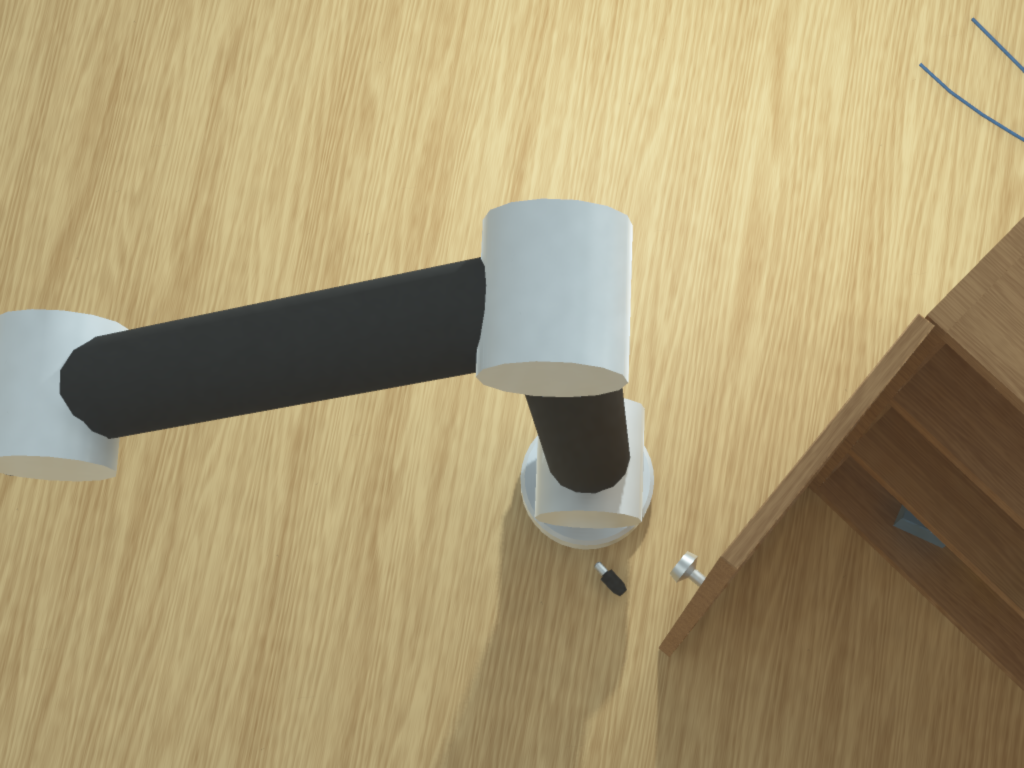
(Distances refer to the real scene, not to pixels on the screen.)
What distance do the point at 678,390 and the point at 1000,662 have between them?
0.409 meters

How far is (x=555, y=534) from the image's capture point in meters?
1.888

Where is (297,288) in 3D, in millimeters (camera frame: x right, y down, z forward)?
(-219, -97, 1982)

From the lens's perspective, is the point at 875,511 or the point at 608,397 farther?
the point at 875,511

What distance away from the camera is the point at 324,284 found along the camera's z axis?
198.2 cm

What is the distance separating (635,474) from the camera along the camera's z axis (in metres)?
1.792

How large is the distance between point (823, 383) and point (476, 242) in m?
0.380

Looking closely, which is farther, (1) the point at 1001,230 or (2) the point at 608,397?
(1) the point at 1001,230

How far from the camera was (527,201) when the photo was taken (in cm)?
125.3

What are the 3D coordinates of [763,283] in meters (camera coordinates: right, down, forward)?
(0.256, -0.102, 1.979)

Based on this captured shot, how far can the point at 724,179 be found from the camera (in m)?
2.005

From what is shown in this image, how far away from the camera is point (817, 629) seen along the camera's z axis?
74.72 inches

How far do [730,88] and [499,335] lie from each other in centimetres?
86.7

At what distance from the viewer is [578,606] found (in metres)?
1.905

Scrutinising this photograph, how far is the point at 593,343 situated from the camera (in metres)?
1.233

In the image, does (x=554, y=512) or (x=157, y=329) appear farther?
(x=554, y=512)

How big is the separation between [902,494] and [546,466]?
324 millimetres
